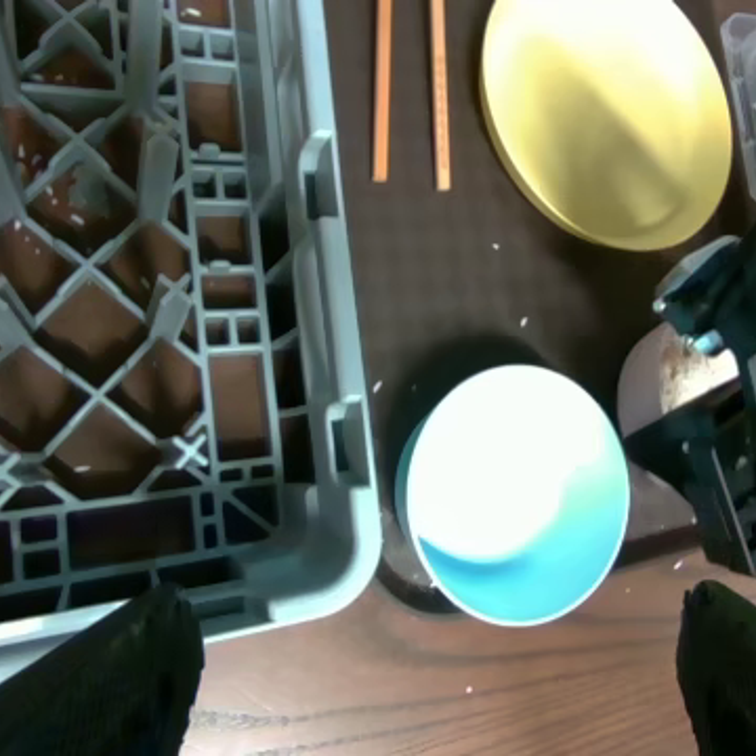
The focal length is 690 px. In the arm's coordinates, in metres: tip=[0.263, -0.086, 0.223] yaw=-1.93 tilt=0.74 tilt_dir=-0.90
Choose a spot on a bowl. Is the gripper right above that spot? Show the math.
Bowl: at (515, 471)
Going straight down, the gripper lands at: (208, 531)
Gap right in the picture ≈ 0.156 m
Gap up in the picture ≈ 0.029 m
Picture right, in the arm's axes = (cos(yaw), sin(yaw)) = (cos(-1.93), sin(-1.93)) = (-0.352, -0.936)
Picture up, in the arm's axes = (-sin(yaw), cos(yaw)) = (0.936, -0.352)
Move = gap right × picture right + gap up × picture up = 0.156 × (-0.352, -0.936) + 0.029 × (0.936, -0.352) = (-0.028, -0.156) m
Target = tip + move = (0.263, -0.086) + (-0.028, -0.156) = (0.235, -0.242) m
Length of the move = √((-0.028)² + (-0.156)²) = 0.158 m
Lined up (within 0.02 m)? 0.158 ≥ 0.02, so no
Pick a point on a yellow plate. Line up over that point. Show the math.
Yellow plate: at (607, 124)
Going straight down, the gripper lands at: (208, 531)
Gap right in the picture ≈ 0.224 m
Gap up in the picture ≈ 0.241 m
Picture right, in the arm's axes = (cos(yaw), sin(yaw)) = (cos(-1.93), sin(-1.93)) = (-0.352, -0.936)
Picture up, in the arm's axes = (-sin(yaw), cos(yaw)) = (0.936, -0.352)
Move = gap right × picture right + gap up × picture up = 0.224 × (-0.352, -0.936) + 0.241 × (0.936, -0.352) = (0.147, -0.294) m
Target = tip + move = (0.263, -0.086) + (0.147, -0.294) = (0.410, -0.380) m
Length of the move = √(0.147² + (-0.294)²) = 0.329 m
Lined up before moving (within 0.02 m)? 0.329 ≥ 0.02, so no
